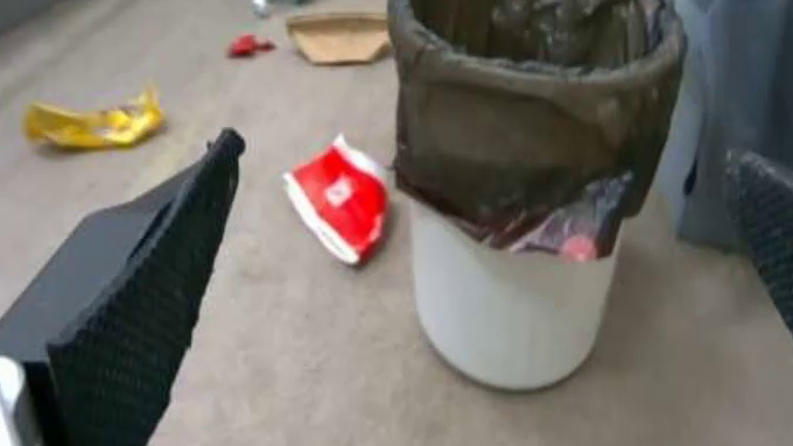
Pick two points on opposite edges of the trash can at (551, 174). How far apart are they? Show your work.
True size ≈ 21.1 cm
Endpoints: (395, 174), (653, 174)
Apparent size = 653 − 395 = 258 px
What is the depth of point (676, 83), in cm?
44.1
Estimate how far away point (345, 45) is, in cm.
106.1
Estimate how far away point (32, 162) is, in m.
0.771
